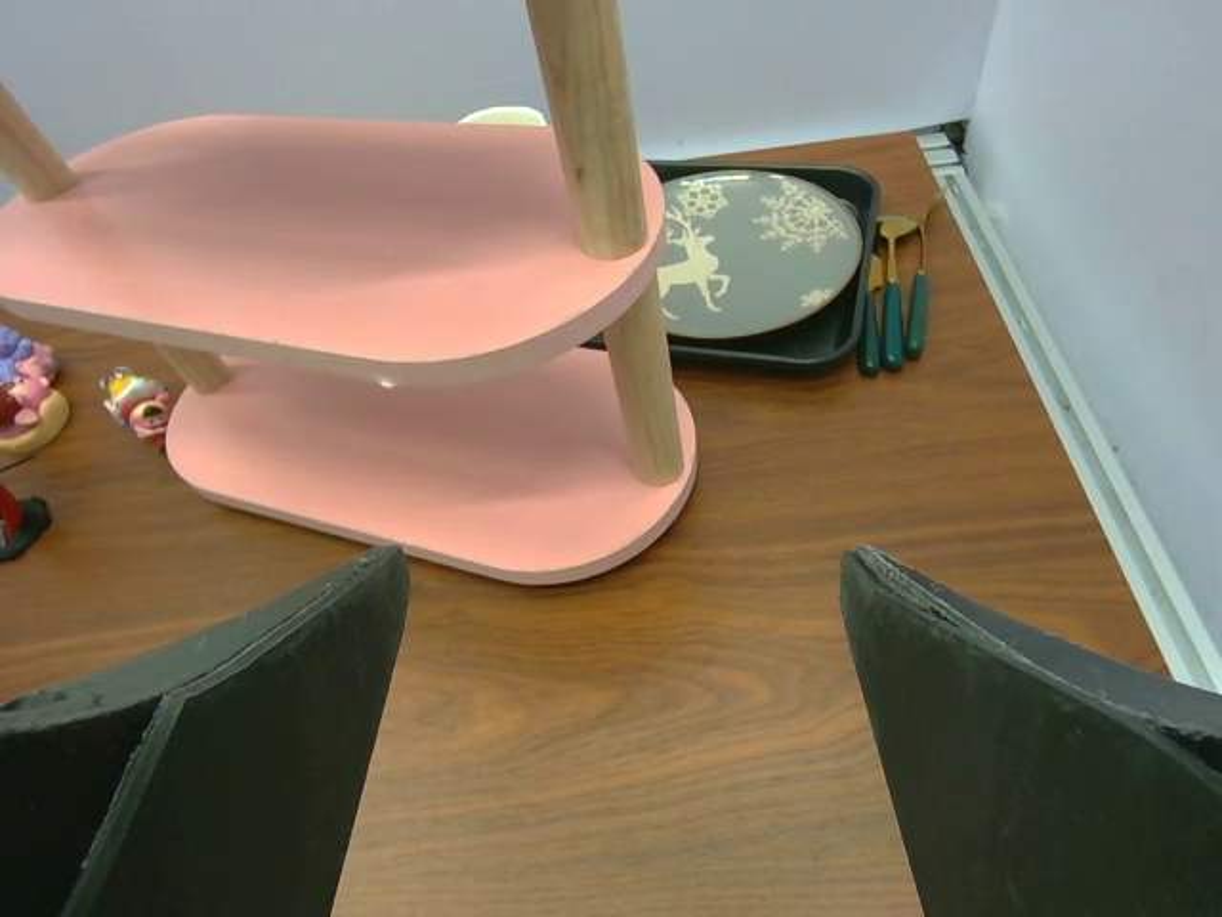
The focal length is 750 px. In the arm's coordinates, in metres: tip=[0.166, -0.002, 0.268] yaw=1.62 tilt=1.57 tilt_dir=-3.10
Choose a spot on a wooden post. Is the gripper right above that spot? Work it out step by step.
Wooden post: pixel (579, 42)
Going straight down, the gripper lands at: (712, 860)
Offset right in the image: about -0.009 m
Offset up in the image: about 0.185 m
Image right, in the arm's axes = (cos(yaw), sin(yaw)) = (cos(1.62), sin(1.62)) = (-0.049, 0.999)
Image up, in the arm's axes = (-sin(yaw), cos(yaw)) = (-0.999, -0.049)
Move = offset right * image right + offset up * image up = -0.009 * (-0.049, 0.999) + 0.185 * (-0.999, -0.049) = (-0.184, -0.018) m
New position = tip + move = (0.166, -0.002) + (-0.184, -0.018) = (-0.018, -0.020) m
Distance to move = sqrt((-0.184)^2 + (-0.018)^2) = 0.185 m
Lined up (within 0.02 m)? 0.185 >= 0.02, so no
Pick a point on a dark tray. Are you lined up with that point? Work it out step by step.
Dark tray: pixel (812, 344)
Going straight down, the gripper lands at: (712, 860)
Offset right in the image: about 0.095 m
Offset up in the image: about 0.324 m
Image right, in the arm's axes = (cos(yaw), sin(yaw)) = (cos(1.62), sin(1.62)) = (-0.049, 0.999)
Image up, in the arm's axes = (-sin(yaw), cos(yaw)) = (-0.999, -0.049)
Move = offset right * image right + offset up * image up = 0.095 * (-0.049, 0.999) + 0.324 * (-0.999, -0.049) = (-0.328, 0.079) m
New position = tip + move = (0.166, -0.002) + (-0.328, 0.079) = (-0.162, 0.077) m
Distance to move = sqrt((-0.328)^2 + 0.079^2) = 0.337 m
Lined up (within 0.02 m)? 0.337 >= 0.02, so no
